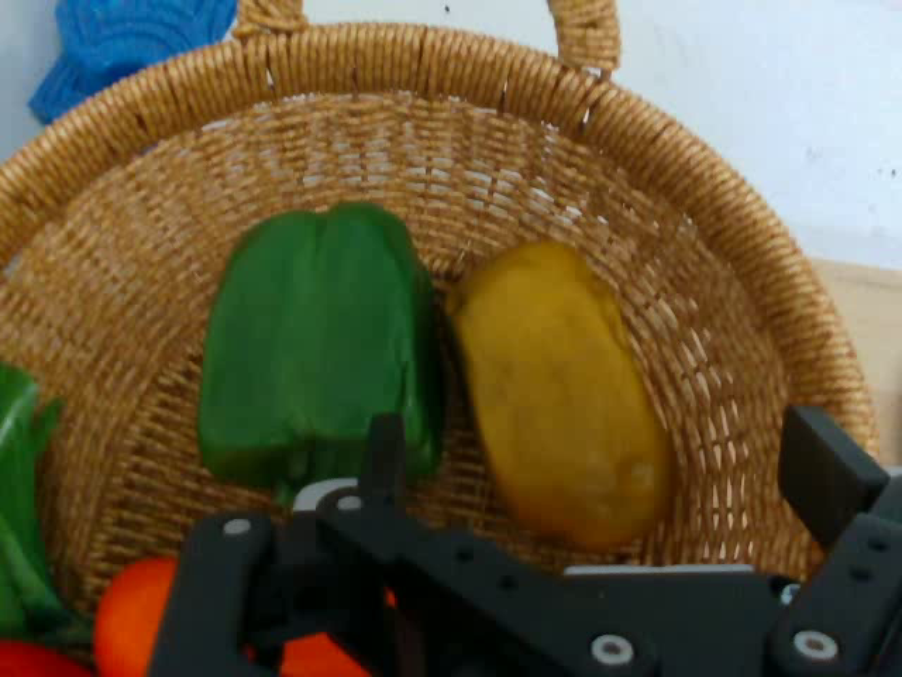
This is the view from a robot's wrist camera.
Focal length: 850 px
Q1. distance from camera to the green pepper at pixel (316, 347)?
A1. 8.8 inches

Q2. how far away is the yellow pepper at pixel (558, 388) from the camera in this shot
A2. 9.1 inches

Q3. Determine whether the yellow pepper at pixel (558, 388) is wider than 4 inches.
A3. No

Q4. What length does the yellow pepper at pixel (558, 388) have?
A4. 3.5 inches

